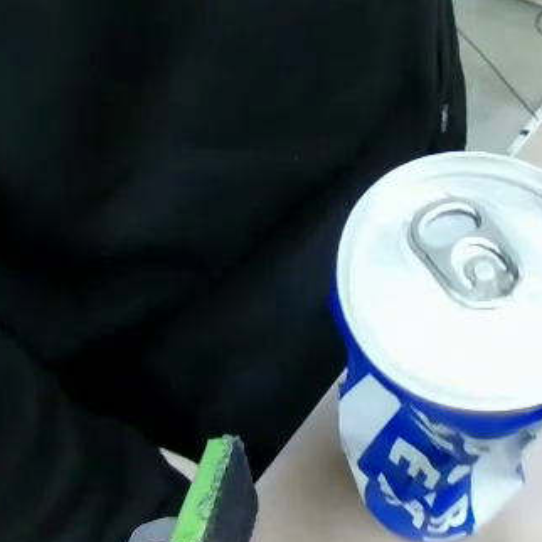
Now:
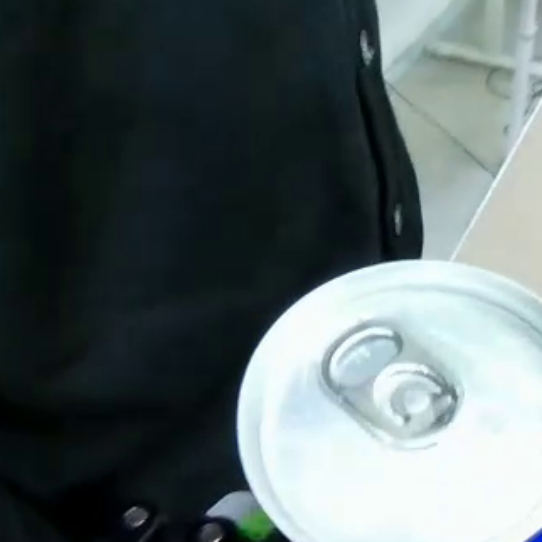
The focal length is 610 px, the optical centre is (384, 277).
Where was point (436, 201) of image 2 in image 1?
[469, 132]
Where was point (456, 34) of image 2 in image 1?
out of view
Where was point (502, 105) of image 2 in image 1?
out of view
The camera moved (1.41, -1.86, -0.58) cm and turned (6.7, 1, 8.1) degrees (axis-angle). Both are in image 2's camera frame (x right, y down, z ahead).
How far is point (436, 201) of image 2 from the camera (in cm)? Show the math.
In image 1: (469, 132)
Lens distortion: small
Without the rotation = (469, 132) rotated by (-6.7, -1, -8.1) degrees = (441, 196)
Disparity in x = 441 - 436 = 5 px, too small to triangulate
Depth by eye ≈ 155.2 cm
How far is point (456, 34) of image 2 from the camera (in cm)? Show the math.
In image 1: out of view, so can't triangulate
Depth by eye ≈ 213.8 cm
